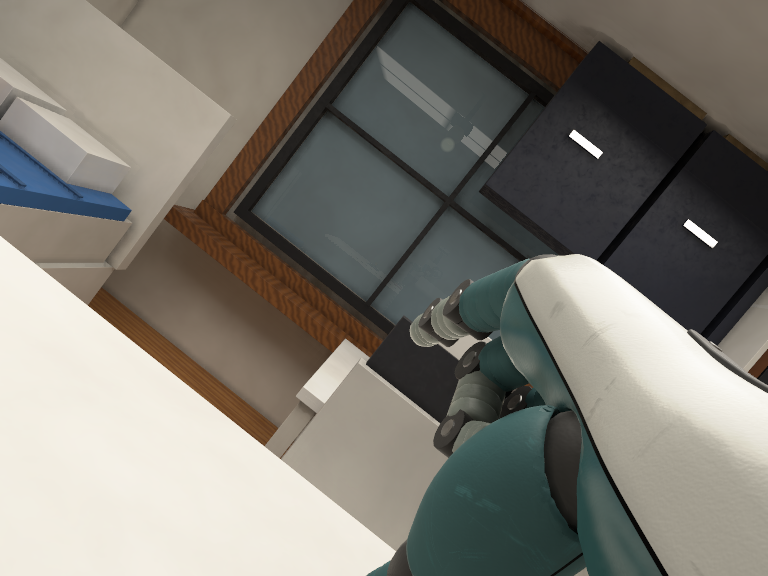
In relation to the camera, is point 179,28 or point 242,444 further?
point 179,28

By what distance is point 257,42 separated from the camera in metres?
3.04

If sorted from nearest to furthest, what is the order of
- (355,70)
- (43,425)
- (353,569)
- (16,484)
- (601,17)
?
(16,484)
(43,425)
(353,569)
(601,17)
(355,70)

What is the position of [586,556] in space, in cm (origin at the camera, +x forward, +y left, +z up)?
(8.2, -3.1, -4.2)

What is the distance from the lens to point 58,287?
669 millimetres

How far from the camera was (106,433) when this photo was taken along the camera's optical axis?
0.49 meters

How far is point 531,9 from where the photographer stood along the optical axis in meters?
2.82

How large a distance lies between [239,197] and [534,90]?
1.76 m

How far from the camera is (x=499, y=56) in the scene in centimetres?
290.0

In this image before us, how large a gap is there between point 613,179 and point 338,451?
194.4 cm

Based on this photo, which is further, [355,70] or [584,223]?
[355,70]

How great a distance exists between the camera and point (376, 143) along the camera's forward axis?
2.95 meters

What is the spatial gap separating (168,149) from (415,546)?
8.133ft

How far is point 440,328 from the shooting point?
0.645ft

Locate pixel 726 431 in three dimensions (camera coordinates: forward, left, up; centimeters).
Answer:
(7.2, -4.6, -1.9)

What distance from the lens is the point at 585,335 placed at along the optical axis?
0.336 ft

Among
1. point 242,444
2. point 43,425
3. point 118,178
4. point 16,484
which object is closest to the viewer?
point 16,484

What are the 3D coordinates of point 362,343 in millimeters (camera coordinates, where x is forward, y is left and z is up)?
(3002, 122, -314)

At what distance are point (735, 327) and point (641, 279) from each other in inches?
19.67

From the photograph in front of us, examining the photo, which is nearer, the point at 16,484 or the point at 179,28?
the point at 16,484

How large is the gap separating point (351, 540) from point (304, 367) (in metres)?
2.53

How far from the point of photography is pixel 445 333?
19.6 centimetres

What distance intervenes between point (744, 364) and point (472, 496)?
2.75 metres
